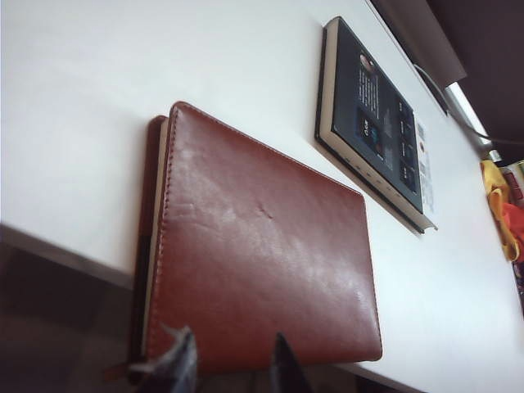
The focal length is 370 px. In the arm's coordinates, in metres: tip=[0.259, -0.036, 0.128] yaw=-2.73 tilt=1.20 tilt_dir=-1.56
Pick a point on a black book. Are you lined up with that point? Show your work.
Black book: at (377, 123)
Spot straight below the gripper: (69, 369)
Offset right in the image: about 0.253 m
Offset up in the image: about 0.279 m
Image right, in the arm's axes = (cos(yaw), sin(yaw)) = (cos(-2.73), sin(-2.73)) = (-0.916, -0.400)
Image up, in the arm's axes = (-sin(yaw), cos(yaw)) = (0.400, -0.916)
Move = offset right * image right + offset up * image up = 0.253 * (-0.916, -0.400) + 0.279 * (0.400, -0.916) = (-0.120, -0.357) m
Goal = tip + move = (0.259, -0.036) + (-0.120, -0.357) = (0.139, -0.393) m
Distance to move = sqrt((-0.120)^2 + (-0.357)^2) = 0.377 m
Lined up (within 0.02 m)? 0.377 >= 0.02, so no
